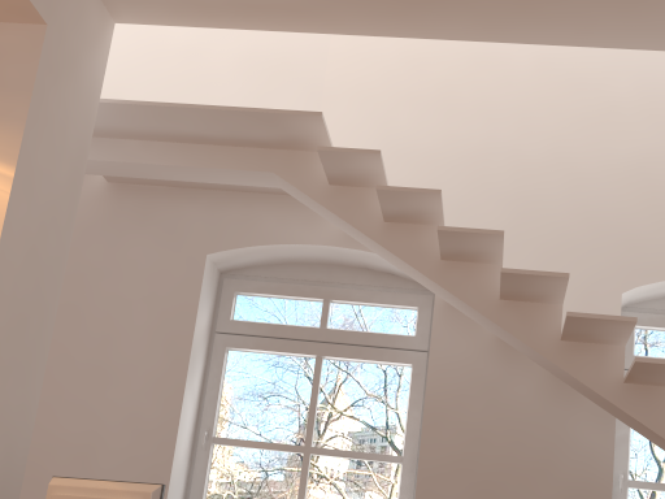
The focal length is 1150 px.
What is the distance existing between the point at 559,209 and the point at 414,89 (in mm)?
1101

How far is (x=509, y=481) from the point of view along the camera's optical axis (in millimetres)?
5899

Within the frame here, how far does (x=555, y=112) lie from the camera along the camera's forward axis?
21.3 feet

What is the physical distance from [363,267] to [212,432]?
4.19 feet

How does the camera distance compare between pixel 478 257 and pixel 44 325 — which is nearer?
pixel 44 325

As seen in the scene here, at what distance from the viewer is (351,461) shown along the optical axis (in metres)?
8.13

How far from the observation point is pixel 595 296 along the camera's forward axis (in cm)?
614

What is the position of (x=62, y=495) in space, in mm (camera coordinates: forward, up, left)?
(4340, -924, 1011)

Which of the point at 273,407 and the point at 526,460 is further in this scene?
the point at 273,407

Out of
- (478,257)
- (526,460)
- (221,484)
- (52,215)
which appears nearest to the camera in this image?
(52,215)

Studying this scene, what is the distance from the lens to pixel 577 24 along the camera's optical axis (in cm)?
508

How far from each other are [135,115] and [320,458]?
3379 mm

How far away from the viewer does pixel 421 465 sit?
5.98 m

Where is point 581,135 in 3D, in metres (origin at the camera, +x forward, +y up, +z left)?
(6.44, 0.64, -1.40)

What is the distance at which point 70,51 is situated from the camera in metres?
5.12

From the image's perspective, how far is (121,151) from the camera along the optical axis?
602 cm

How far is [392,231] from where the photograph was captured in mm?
5694

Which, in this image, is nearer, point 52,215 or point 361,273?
point 52,215

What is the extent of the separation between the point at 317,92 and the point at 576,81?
1.49 metres

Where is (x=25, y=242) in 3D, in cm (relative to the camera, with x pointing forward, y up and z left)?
(480, 3, 128)

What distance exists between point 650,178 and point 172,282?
8.90 feet

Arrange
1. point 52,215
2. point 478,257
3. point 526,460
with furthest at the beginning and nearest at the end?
point 526,460 → point 478,257 → point 52,215

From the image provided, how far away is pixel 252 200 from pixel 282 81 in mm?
761
